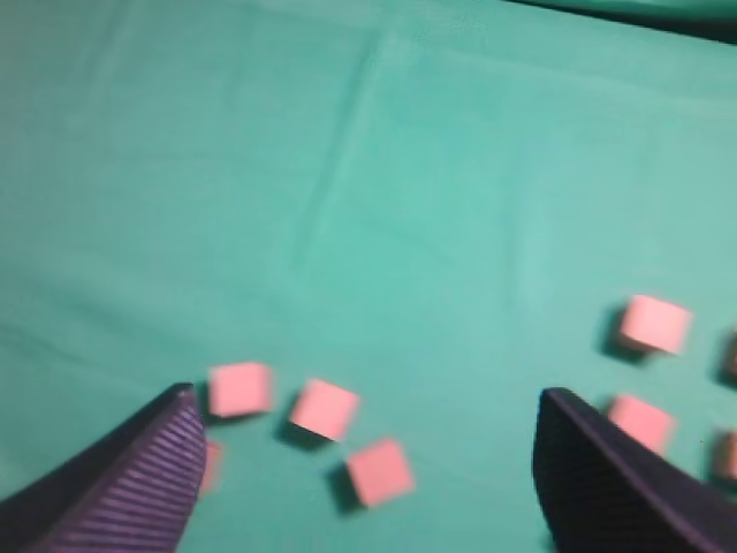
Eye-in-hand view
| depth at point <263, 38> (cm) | 46.1 |
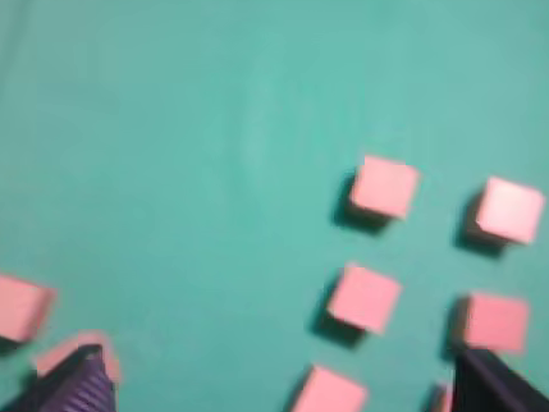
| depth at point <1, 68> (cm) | 36.1 |
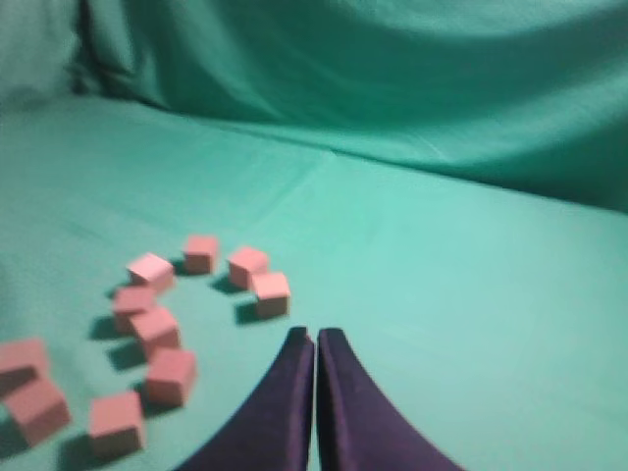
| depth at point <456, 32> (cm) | 63.3 |
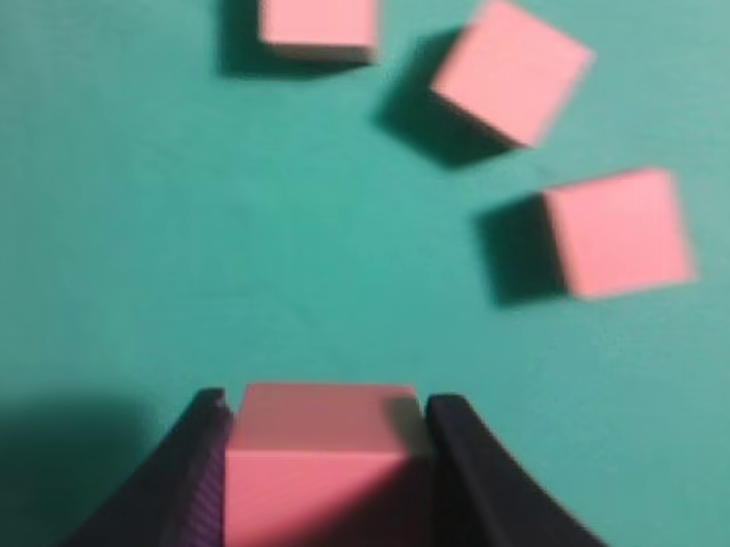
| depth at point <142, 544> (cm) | 7.7 |
